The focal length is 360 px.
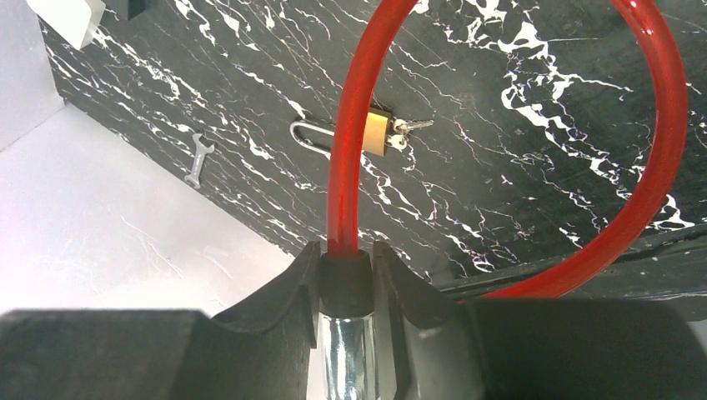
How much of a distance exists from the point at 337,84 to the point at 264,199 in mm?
308

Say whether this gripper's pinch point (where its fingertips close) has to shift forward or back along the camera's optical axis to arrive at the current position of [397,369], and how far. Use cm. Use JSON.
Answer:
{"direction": "back", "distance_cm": 6.7}

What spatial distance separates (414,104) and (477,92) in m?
0.061

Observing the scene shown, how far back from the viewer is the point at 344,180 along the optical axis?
0.136m

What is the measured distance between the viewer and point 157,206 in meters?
0.730

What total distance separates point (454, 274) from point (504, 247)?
117 mm

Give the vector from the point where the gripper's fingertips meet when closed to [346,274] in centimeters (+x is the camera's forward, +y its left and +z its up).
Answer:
(-1.2, -0.5, -0.9)

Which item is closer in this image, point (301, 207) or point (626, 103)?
point (626, 103)

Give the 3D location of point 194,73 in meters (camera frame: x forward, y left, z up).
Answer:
(0.452, 0.201, 0.164)

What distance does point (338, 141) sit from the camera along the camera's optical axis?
0.434 ft

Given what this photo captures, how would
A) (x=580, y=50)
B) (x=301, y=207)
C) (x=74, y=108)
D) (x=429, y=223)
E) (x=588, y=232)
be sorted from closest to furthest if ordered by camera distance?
(x=580, y=50) → (x=588, y=232) → (x=429, y=223) → (x=301, y=207) → (x=74, y=108)

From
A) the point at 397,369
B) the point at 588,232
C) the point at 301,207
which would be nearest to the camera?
the point at 397,369

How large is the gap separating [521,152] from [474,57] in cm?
10.6

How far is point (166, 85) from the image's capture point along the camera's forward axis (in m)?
0.494

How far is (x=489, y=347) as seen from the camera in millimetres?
37

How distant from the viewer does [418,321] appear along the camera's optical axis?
2.58 inches

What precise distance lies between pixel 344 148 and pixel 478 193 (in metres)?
0.311

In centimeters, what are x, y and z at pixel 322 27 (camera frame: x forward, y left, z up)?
(33.2, 2.9, 16.2)

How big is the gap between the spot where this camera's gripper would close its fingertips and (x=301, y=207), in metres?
0.450

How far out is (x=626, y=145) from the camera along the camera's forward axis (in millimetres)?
297

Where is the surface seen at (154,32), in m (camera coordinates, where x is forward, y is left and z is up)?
(0.425, 0.237, 0.204)

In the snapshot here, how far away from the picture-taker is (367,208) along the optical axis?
0.518 meters

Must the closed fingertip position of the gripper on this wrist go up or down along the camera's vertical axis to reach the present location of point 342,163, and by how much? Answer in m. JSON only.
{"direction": "up", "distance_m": 0.032}

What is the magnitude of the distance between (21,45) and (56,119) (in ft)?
0.673

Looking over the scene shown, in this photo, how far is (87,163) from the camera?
690 mm

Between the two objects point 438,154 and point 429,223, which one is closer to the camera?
point 438,154
